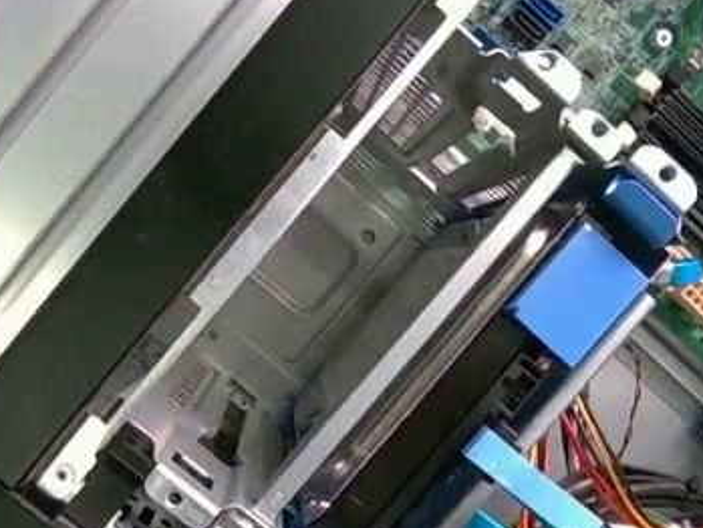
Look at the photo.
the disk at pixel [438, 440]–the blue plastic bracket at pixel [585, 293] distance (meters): 0.047
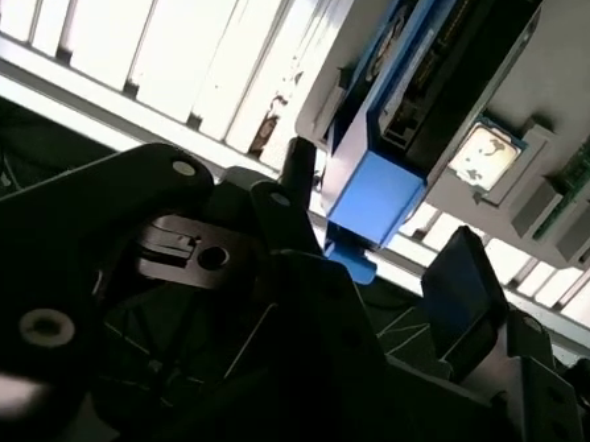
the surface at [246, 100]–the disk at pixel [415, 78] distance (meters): 0.181
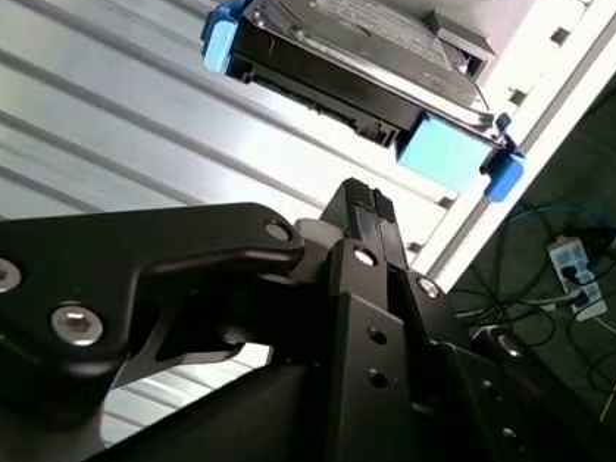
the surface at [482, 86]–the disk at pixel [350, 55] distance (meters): 0.166
